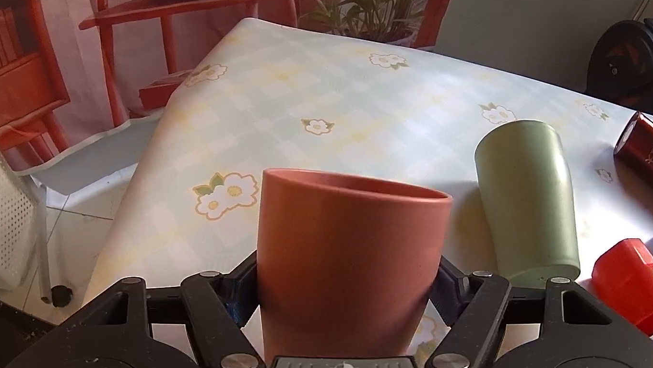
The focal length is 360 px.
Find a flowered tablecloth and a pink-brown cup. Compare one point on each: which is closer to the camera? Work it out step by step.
Flowered tablecloth: pixel (352, 97), depth ≈ 32.2 cm
Pink-brown cup: pixel (348, 255), depth ≈ 9.4 cm
Compare the depths: 9.4 < 32.2
Closer: pink-brown cup
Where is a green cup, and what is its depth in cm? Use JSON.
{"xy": [526, 198], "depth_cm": 19.7}
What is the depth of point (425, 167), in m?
0.273
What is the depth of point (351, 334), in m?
0.098
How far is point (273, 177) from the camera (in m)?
0.103
